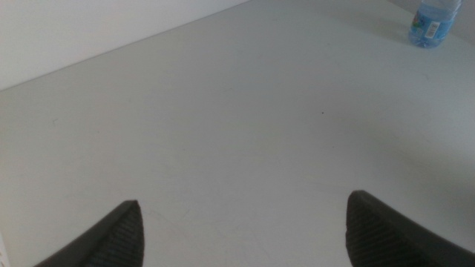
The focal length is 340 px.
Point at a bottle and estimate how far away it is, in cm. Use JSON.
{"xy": [438, 11], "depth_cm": 57.2}
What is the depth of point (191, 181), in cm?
44.4
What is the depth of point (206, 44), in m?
0.67
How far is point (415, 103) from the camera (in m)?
0.55
